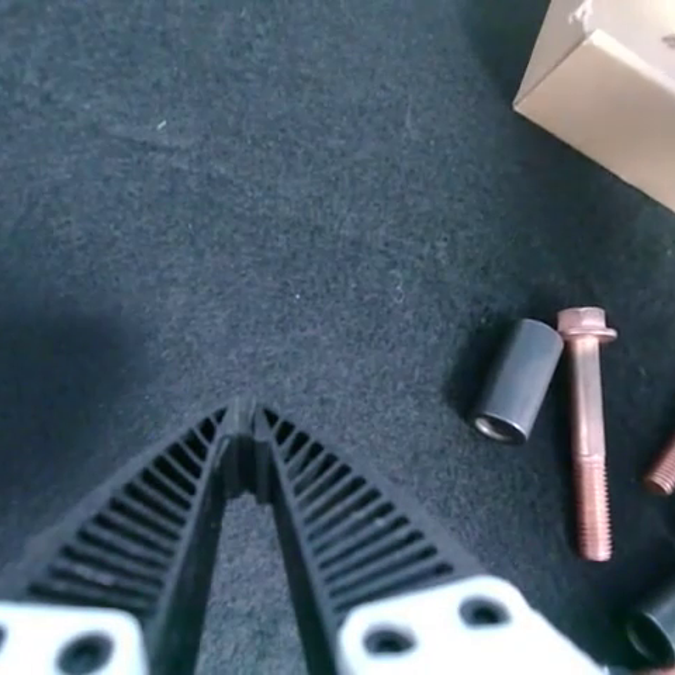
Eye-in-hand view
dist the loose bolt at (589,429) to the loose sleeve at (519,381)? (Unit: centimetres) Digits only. 2.7
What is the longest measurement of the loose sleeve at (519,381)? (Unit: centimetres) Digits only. 3.7
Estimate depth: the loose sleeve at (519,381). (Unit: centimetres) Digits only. 17.8
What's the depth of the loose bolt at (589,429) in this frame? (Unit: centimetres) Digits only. 18.4
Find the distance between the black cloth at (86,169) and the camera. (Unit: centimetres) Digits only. 16.8
